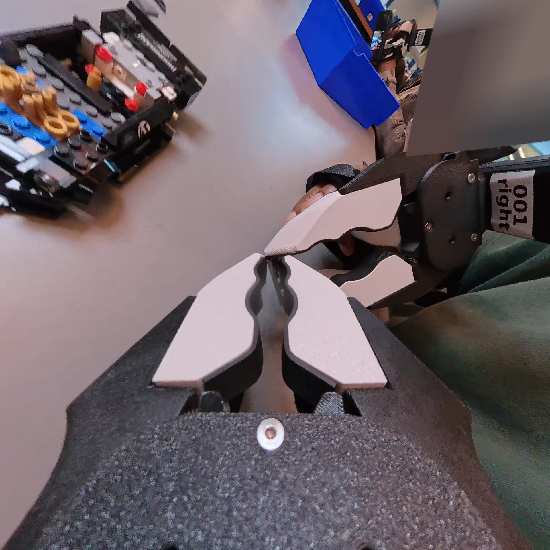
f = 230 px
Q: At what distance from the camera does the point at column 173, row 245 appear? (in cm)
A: Somewhere near 15.4 cm.
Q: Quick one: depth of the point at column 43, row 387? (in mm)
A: It's roughly 95 mm from the lens.
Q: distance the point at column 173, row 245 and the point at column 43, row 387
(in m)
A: They're about 0.093 m apart.
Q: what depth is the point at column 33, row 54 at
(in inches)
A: Its depth is about 4.5 in.
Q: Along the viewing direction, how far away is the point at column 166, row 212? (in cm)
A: Looks like 16.0 cm.
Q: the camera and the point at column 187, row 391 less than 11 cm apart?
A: Yes.
